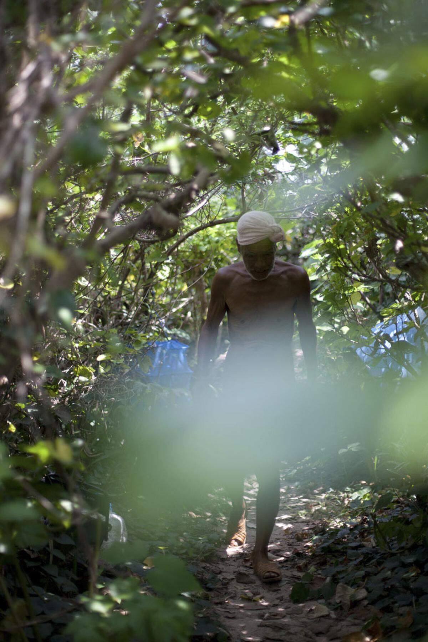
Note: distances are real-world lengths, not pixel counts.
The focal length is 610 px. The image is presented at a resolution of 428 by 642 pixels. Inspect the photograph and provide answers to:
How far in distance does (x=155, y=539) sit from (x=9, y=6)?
10.4 feet

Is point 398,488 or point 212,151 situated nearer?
point 212,151

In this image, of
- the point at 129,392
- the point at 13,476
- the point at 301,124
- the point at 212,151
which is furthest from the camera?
the point at 129,392

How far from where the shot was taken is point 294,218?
504 cm

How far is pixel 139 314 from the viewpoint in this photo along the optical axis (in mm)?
5051

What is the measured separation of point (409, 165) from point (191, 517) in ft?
12.2

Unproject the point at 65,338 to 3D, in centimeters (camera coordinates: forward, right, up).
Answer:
(335, -82, -10)

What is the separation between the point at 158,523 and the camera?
4.19 metres

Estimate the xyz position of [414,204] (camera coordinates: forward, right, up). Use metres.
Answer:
(2.37, 0.78, 0.45)

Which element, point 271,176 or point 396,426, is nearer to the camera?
point 396,426

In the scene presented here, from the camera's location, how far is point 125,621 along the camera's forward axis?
4.58ft

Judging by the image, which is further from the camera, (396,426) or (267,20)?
(396,426)

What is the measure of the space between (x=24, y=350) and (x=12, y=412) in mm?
1778

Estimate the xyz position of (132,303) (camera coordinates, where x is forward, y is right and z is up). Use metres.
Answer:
(4.91, -0.65, 0.14)

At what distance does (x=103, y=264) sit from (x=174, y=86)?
92.4 inches

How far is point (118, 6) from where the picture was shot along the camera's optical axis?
4.45 ft

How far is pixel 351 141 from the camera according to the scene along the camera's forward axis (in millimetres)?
1636

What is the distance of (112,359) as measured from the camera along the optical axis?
397 cm

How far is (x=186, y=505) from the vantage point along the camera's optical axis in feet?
15.3

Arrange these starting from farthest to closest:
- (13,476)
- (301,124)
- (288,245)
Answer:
1. (288,245)
2. (301,124)
3. (13,476)

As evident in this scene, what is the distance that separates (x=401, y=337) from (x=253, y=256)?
1.49 meters

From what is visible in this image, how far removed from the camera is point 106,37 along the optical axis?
154 centimetres

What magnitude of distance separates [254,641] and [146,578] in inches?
50.2
